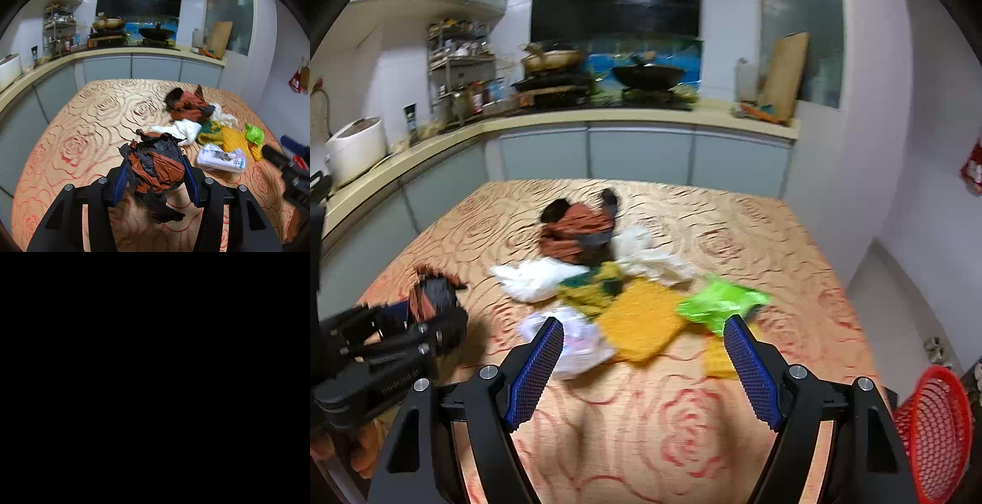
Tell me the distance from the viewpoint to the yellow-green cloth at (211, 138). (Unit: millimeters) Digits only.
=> 189
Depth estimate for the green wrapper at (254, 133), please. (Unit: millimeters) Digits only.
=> 185
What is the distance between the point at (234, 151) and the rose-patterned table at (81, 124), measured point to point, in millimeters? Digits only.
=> 287
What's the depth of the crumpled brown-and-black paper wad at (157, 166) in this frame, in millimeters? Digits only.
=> 94
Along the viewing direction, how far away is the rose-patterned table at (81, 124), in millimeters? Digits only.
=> 219
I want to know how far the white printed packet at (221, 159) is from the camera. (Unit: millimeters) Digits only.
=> 141
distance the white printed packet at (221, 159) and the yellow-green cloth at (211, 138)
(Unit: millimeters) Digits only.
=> 55
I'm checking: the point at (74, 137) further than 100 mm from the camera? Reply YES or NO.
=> YES
